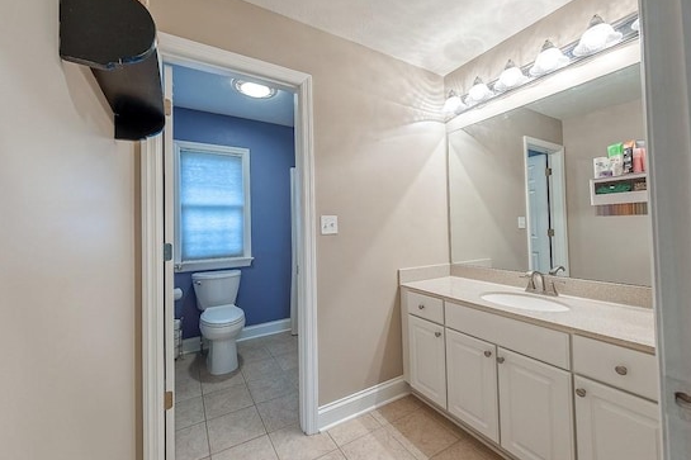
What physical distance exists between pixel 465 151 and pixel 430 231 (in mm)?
658

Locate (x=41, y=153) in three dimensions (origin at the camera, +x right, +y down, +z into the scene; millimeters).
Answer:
(-492, -123, 428)

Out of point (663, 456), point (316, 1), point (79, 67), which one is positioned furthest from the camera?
point (316, 1)

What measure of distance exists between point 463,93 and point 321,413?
7.63 feet

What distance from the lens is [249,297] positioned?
116 inches

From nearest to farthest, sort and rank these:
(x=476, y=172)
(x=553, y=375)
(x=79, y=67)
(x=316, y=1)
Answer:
1. (x=79, y=67)
2. (x=553, y=375)
3. (x=316, y=1)
4. (x=476, y=172)

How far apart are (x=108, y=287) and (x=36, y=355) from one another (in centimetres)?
42

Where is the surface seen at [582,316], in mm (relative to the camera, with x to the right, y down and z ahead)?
(1014, 368, 1281)

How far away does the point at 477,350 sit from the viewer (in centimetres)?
147

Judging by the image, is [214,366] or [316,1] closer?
[316,1]

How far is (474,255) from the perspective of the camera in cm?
209

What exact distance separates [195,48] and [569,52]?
6.27ft

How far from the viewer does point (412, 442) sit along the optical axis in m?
1.54

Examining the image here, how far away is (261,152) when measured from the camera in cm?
302

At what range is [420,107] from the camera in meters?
2.07

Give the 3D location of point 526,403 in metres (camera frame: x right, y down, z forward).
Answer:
(0.78, 0.75, 1.29)

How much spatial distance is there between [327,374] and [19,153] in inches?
64.3

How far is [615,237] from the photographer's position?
57.8 inches

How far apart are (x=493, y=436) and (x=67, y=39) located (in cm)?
200

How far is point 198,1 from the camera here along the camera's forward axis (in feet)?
4.24

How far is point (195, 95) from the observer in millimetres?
2361

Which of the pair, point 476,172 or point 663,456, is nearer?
point 663,456
